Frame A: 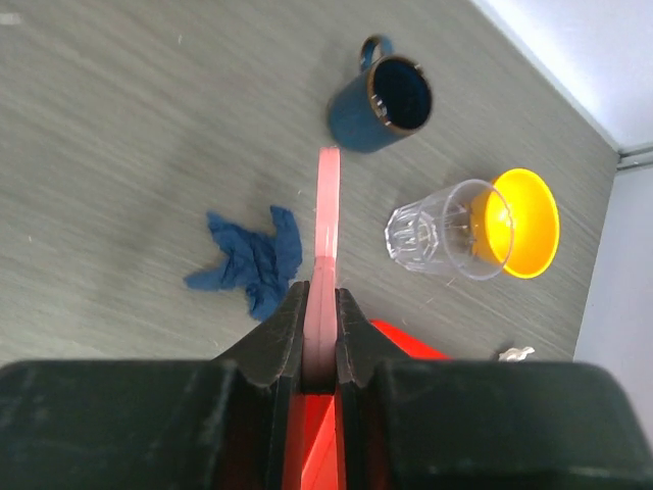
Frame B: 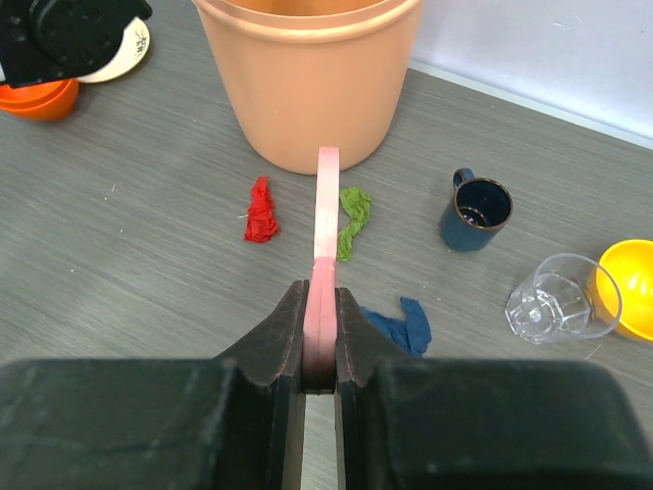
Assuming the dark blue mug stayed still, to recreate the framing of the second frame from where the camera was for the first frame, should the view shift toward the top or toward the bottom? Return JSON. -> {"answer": "toward the top"}
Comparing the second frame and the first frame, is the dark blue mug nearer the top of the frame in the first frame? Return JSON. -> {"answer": "yes"}
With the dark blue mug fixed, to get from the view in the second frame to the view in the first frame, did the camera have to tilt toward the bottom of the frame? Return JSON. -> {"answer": "yes"}
